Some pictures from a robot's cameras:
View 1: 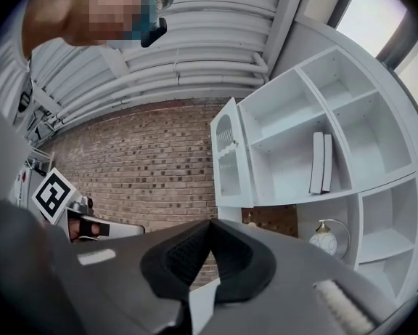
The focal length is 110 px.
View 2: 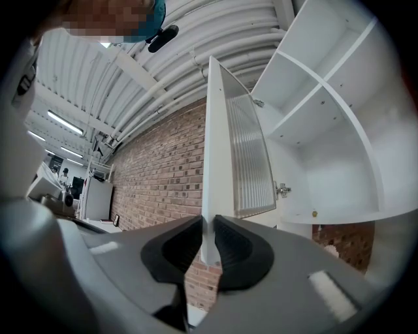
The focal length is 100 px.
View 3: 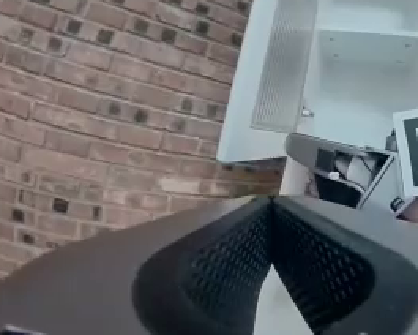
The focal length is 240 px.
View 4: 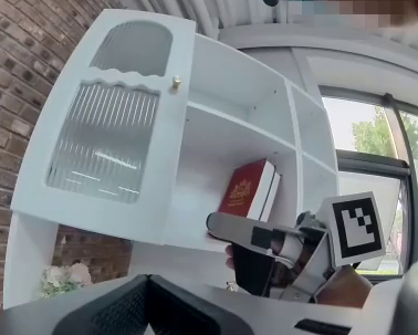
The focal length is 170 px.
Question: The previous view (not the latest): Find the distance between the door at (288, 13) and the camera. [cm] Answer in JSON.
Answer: {"value_cm": 31.6}

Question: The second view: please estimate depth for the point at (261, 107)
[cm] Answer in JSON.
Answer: {"value_cm": 44.1}

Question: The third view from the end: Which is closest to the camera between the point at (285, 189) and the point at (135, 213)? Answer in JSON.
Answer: {"value": "point at (285, 189)"}

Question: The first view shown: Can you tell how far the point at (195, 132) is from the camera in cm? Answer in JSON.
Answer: {"value_cm": 113.2}

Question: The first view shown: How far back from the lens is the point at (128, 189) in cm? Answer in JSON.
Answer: {"value_cm": 96.2}

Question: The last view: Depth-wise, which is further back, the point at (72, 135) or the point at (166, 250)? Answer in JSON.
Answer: {"value": "point at (166, 250)"}

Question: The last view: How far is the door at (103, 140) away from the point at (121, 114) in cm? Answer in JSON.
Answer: {"value_cm": 6.8}

